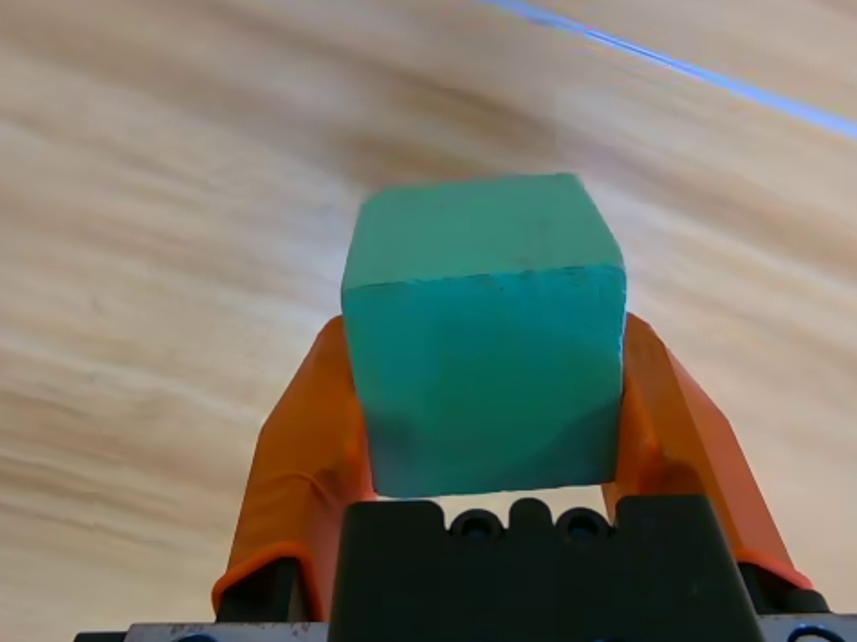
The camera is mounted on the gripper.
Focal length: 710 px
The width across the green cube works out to 0.039 meters.
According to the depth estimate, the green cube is 0.100 meters from the camera.
